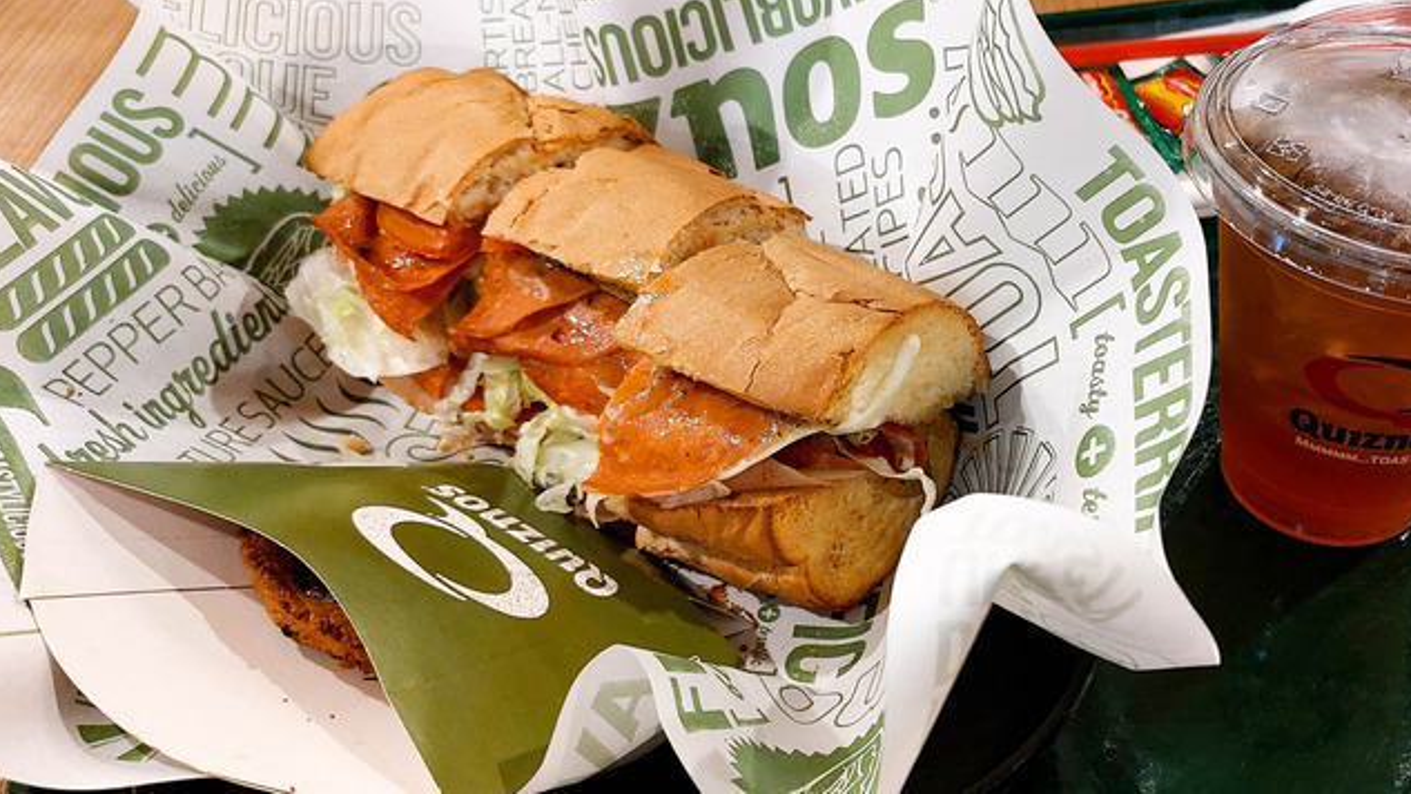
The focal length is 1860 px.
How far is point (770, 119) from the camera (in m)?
0.58
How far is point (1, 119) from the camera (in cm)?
69.3
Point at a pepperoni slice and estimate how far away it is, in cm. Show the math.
Location: (678, 436)
Edge pixels: (598, 444), (803, 422)
Size in pixels = sqrt((803 - 598)^2 + (444 - 422)^2) = 206 px
Actual size ≈ 5.6 cm
Depth = focal length * actual size / size in pixels = 1860 * 5.6 / 206 = 50.6 cm
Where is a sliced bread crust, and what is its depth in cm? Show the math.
Location: (810, 333)
Edge pixels: (636, 302), (988, 369)
Size in pixels = sqrt((988 - 636)^2 + (369 - 302)^2) = 358 px
Actual size ≈ 9.7 cm
Depth = focal length * actual size / size in pixels = 1860 * 9.7 / 358 = 50.4 cm
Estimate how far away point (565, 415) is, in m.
0.56
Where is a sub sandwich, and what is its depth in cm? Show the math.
Location: (689, 371)
Edge pixels: (328, 217), (944, 478)
Size in pixels = sqrt((944 - 328)^2 + (478 - 217)^2) = 669 px
Actual size ≈ 18.6 cm
Depth = focal length * actual size / size in pixels = 1860 * 18.6 / 669 = 51.7 cm
